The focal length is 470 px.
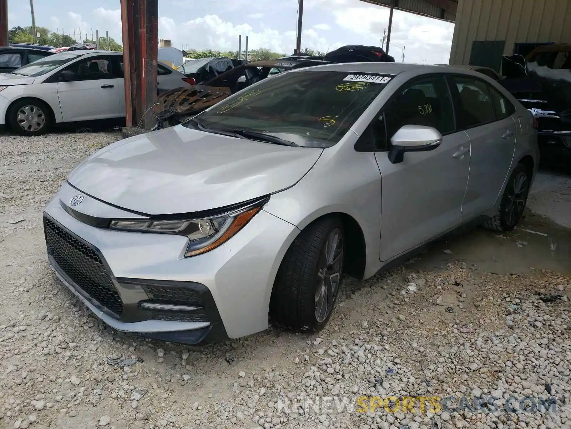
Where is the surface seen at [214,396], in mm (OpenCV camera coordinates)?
(-324, 831, 2152)

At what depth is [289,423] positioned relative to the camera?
202 centimetres

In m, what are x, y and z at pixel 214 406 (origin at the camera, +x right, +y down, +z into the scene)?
(-0.32, 0.85, 2.10)

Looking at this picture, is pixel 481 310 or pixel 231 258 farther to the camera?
pixel 481 310

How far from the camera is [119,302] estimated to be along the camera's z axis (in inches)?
87.0

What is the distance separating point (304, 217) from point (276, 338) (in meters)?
0.76

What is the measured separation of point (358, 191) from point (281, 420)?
47.2 inches

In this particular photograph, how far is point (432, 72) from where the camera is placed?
328 cm

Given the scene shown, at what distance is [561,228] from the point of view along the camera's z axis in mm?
4535

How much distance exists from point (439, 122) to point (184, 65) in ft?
46.8

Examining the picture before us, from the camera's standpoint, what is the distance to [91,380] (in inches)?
86.6

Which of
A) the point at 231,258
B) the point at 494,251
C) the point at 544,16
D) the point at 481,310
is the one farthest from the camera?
the point at 544,16

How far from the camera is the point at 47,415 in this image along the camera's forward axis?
1996 mm

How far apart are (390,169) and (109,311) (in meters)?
1.70

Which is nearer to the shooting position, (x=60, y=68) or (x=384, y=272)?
(x=384, y=272)

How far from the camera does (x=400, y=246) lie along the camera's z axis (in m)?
2.96

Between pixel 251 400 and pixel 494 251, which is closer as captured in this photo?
pixel 251 400

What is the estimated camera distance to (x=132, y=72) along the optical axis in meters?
7.83

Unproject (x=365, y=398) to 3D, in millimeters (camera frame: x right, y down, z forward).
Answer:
(368, 848, 2172)

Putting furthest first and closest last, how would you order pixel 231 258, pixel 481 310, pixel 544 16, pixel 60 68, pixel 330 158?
pixel 544 16, pixel 60 68, pixel 481 310, pixel 330 158, pixel 231 258

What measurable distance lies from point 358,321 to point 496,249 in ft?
5.94

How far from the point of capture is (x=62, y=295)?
286 centimetres

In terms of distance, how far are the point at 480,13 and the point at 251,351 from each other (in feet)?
34.4
